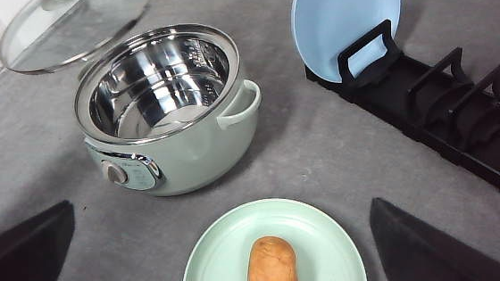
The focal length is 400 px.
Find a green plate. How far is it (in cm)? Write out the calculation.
Position in the image: (332, 277)
Opposite edges: (187, 264), (362, 264)
Apparent size = 362 - 187 = 175 px
True size ~ 19.6 cm
Depth = focal length * true size / apparent size = 400 * 19.6 / 175 = 44.8 cm
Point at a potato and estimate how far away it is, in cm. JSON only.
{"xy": [272, 277], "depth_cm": 41.4}
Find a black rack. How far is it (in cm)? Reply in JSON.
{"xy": [449, 112], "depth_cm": 47.6}
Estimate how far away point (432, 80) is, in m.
0.579
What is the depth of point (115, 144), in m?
0.492
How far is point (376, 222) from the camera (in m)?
0.109
